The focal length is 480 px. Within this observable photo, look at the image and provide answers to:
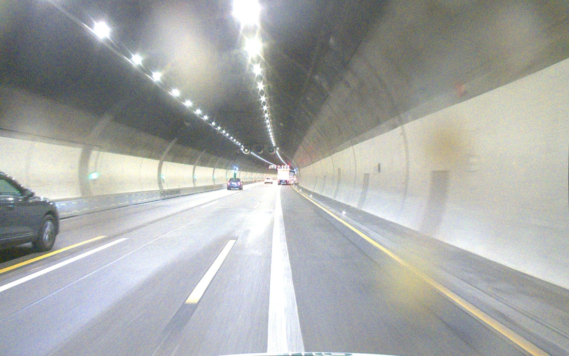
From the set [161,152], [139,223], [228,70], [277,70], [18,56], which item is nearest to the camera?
[139,223]

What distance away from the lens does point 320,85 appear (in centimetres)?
2293

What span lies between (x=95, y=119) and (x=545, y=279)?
28213mm

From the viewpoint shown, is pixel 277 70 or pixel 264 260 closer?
pixel 264 260

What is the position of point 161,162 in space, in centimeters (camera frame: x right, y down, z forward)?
(-1371, -126, 5146)

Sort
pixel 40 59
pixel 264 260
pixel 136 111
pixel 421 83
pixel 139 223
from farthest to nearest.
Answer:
pixel 136 111 > pixel 40 59 > pixel 139 223 > pixel 421 83 > pixel 264 260

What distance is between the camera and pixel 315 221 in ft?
56.0

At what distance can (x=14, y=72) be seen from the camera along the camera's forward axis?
19.6m

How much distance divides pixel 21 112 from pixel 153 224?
11.4 meters

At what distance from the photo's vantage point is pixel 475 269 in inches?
304

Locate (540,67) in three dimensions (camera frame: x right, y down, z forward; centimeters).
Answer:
(381, -156, 725)

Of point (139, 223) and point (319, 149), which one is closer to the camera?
point (139, 223)

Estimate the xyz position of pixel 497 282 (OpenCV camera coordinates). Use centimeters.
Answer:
(293, 143, 671)

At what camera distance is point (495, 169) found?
360 inches

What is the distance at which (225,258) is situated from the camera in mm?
9000

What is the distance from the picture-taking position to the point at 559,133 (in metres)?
7.09

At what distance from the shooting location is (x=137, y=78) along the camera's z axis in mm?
28979

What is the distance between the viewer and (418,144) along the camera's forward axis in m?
13.9

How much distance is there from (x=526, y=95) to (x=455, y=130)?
3202 millimetres

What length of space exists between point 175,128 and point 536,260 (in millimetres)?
42924

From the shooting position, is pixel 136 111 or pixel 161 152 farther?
pixel 161 152

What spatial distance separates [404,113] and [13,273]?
10886mm

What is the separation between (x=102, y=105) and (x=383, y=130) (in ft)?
62.1
